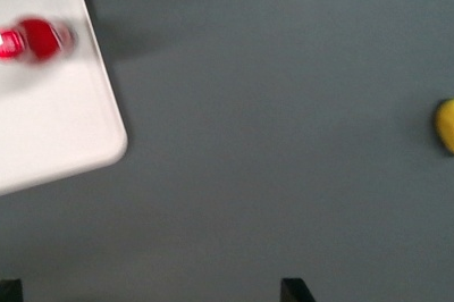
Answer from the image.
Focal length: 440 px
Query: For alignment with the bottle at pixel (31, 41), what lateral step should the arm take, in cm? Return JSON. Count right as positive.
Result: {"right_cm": -11.8}
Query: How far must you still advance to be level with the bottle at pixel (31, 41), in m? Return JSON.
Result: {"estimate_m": 0.245}
